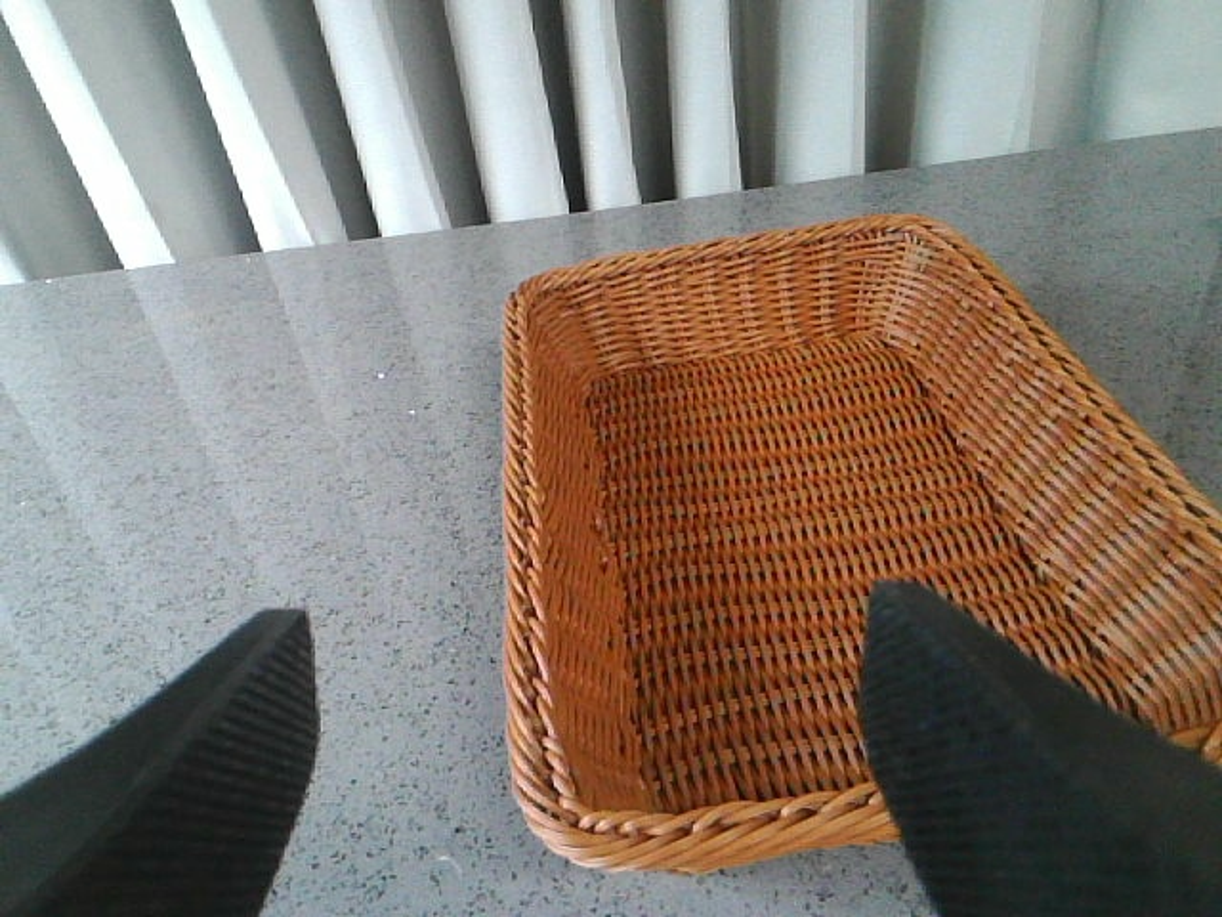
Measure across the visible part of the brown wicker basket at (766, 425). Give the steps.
Actual span: about 23.9 cm
Edges: (508, 587), (1185, 481)
Apparent span = sqrt((1185 - 508)^2 + (587 - 481)^2) = 685 px
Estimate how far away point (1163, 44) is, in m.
0.669
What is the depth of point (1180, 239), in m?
0.587
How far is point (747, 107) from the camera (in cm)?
71.3
